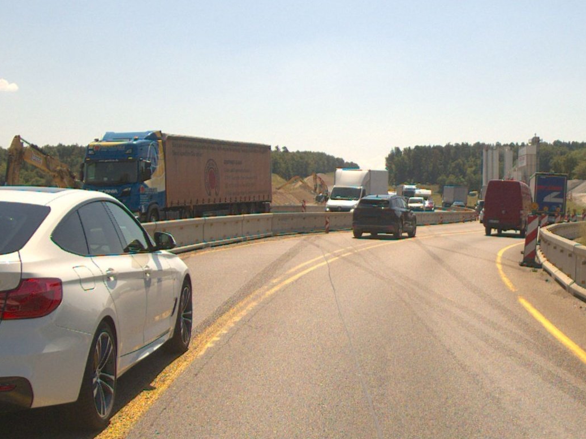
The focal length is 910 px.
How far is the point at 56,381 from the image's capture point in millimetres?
5052

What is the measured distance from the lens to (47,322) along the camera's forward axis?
4895 mm

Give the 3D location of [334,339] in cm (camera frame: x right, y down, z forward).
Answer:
(46, 124, 992)

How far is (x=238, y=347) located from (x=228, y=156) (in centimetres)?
3570

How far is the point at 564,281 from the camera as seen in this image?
17.4 metres

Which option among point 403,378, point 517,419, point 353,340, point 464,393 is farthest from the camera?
point 353,340

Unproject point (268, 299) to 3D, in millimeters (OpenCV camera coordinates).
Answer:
(-355, 1130, 13588)

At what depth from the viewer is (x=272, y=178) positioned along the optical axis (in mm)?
50837

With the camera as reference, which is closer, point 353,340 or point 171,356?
point 171,356

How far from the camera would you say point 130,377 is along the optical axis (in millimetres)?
6574

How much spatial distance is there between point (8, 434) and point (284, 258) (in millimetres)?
17775

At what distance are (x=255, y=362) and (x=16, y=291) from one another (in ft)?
13.5

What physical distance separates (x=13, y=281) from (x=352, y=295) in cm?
989

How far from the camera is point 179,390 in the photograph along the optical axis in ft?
24.1

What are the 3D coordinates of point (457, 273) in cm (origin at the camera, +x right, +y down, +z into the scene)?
(346, 108, 1908)

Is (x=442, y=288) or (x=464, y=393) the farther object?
(x=442, y=288)

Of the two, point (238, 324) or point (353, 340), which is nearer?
point (353, 340)

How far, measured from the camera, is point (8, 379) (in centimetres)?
445

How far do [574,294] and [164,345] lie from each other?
30.3ft

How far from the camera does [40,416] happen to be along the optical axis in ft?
15.4

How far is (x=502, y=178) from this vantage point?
1709 inches

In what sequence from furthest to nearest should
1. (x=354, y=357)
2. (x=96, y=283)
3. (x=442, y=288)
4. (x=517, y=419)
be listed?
1. (x=442, y=288)
2. (x=354, y=357)
3. (x=517, y=419)
4. (x=96, y=283)

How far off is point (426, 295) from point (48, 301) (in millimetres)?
10097
